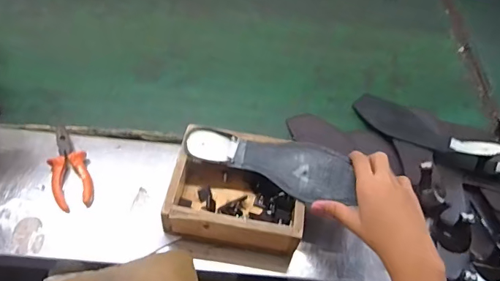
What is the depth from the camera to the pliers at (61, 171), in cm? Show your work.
Edge pixels: (65, 128), (82, 202)
Physical size across the line of sight ≈ 11.1 cm
Size in pixels = √((82 − 65)² + (202 − 128)²) = 76 px
Focal length ≈ 410 px
Distance from the camera = focal length × physical size / size in pixels = 410 × 11.1 / 76 = 59.9 cm
